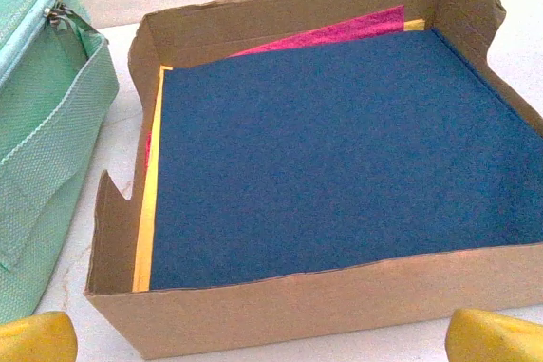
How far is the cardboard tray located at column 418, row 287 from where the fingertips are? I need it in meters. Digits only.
0.061
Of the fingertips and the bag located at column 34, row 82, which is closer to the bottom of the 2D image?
the fingertips
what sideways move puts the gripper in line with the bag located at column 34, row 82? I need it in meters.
0.108 left
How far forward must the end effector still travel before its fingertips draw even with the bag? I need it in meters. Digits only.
0.114
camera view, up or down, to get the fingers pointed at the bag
up
